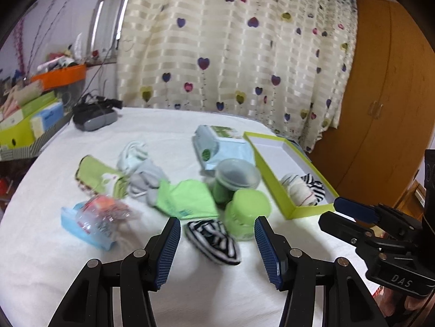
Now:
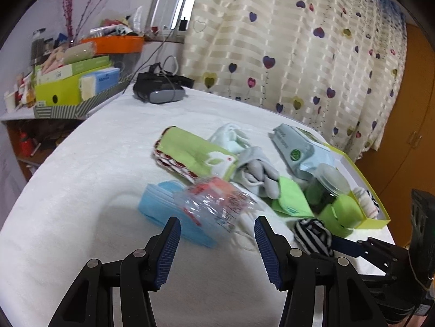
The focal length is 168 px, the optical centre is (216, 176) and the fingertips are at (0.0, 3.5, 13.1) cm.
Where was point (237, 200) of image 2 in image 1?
[111, 211]
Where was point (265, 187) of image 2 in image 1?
[147, 196]
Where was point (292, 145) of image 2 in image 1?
[203, 146]
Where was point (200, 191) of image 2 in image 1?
[86, 208]
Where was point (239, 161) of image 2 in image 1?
[128, 176]
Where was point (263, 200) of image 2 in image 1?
[153, 207]
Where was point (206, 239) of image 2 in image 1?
[99, 243]
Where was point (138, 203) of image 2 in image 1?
[60, 222]
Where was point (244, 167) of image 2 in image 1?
[130, 181]
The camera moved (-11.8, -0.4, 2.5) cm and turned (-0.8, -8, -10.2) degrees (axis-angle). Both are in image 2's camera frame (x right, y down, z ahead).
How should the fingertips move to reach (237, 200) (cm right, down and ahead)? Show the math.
Same point in image 1: (111, 211)
Lens distortion: too large to triangulate
Depth: about 15.2 cm
Right of the camera = (x - centre x) * depth / focal length = (237 - 216) * 15.2 / 168 = 1.9 cm
Down from the camera = (y - centre y) * depth / focal length = (200 - 176) * 15.2 / 168 = 2.2 cm
From the fingertips = (right, down, depth) - fingertips = (1.9, 2.2, 15.2) - (0.0, 3.5, 13.1) = (1.9, -1.3, 2.1) cm
Would closing now pinch that exact spot? no
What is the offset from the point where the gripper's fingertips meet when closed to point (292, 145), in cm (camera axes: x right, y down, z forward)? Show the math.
Same point in image 1: (203, 146)
Lens distortion: too large to triangulate
Depth: about 30.9 cm
Right of the camera: about 15.0 cm
Down from the camera: about -6.1 cm
From the fingertips = (right, down, depth) - fingertips = (15.0, -6.1, 30.9) - (0.0, 3.5, 13.1) = (15.0, -9.6, 17.8) cm
Would closing now pinch that exact spot? no
